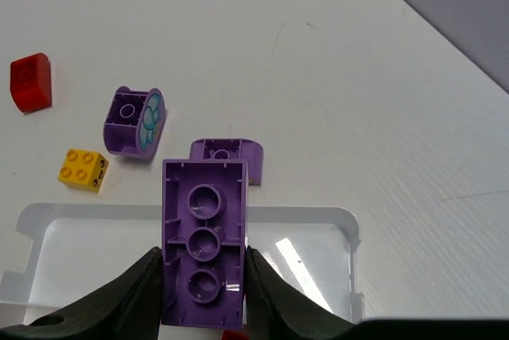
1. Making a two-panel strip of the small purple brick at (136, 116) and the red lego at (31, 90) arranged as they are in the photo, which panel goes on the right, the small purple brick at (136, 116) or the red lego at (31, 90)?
the small purple brick
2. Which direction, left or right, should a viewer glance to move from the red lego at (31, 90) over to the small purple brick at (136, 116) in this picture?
right
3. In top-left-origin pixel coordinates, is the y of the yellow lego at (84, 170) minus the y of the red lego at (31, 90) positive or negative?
positive
